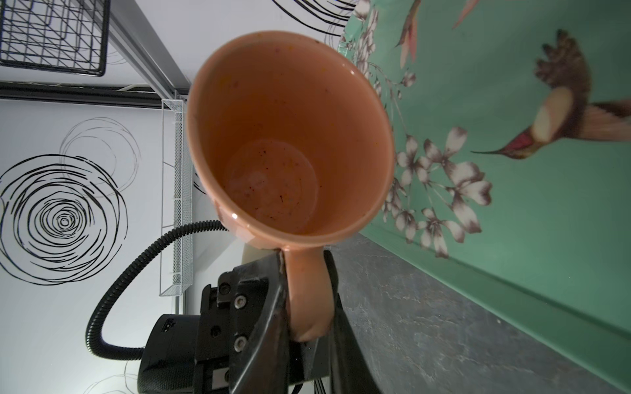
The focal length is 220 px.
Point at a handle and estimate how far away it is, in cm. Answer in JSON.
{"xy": [310, 301], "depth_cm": 7.9}
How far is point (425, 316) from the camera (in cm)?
20.9
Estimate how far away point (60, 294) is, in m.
0.564
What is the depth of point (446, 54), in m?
0.178
